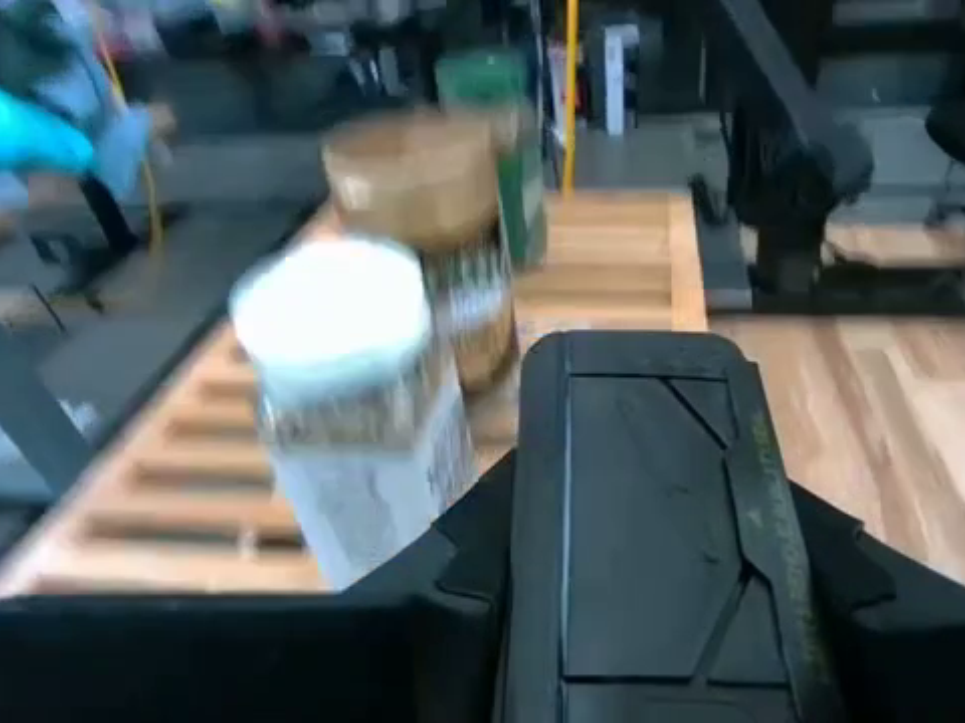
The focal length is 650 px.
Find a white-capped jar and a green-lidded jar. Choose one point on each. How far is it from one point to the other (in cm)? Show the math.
White-capped jar: at (362, 420), depth ≈ 15.5 cm
Green-lidded jar: at (483, 73), depth ≈ 31.1 cm
Offset across the image ≈ 15.5 cm
Depth offset = 31.1 - 15.5 = 15.6 cm
Distance = √(offset across the image² + depth offset²) = √(15.5² + 15.6²) = 22.0 cm
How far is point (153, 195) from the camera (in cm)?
283.6
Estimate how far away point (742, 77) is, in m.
0.52
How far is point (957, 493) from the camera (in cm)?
43.0
